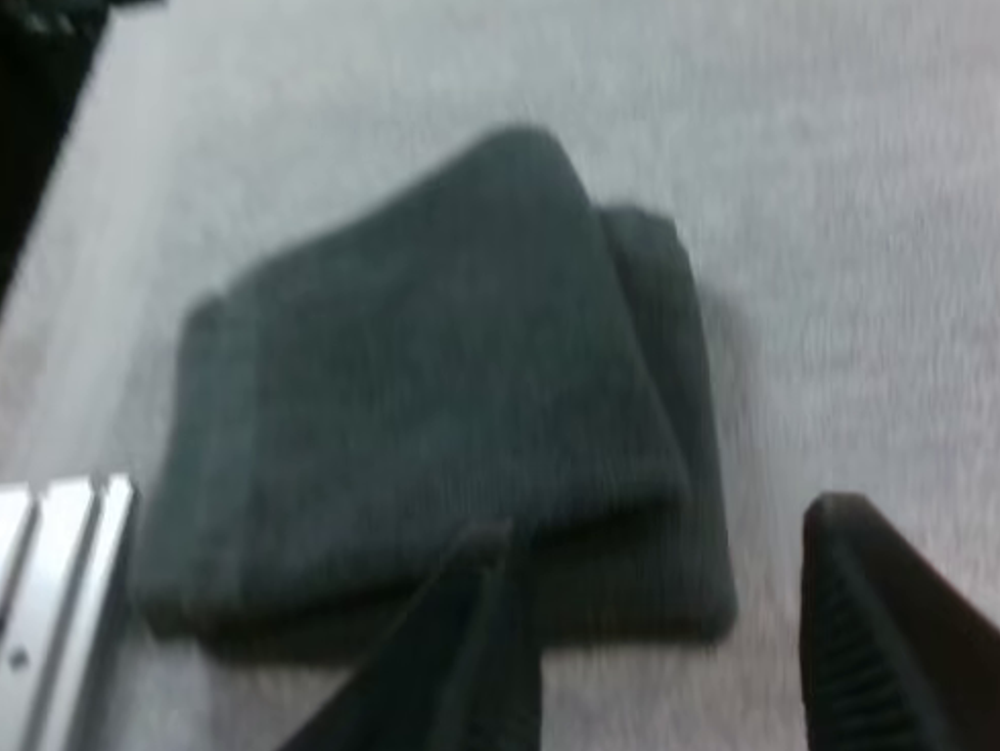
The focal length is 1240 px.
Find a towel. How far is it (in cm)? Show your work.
Position in the image: (481, 355)
Opposite edges: (177, 408), (706, 379)
Size in pixels = √((706 − 177)² + (408 − 379)²) = 530 px
Actual size ≈ 15.4 cm
Distance from the camera = focal length × actual size ÷ size in pixels = 1240 × 15.4 ÷ 530 = 36.0 cm
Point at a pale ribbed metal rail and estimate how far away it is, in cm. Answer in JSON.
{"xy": [19, 565], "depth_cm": 35.4}
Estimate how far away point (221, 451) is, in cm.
33.8
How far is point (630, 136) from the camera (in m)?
0.485
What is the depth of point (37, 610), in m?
0.343
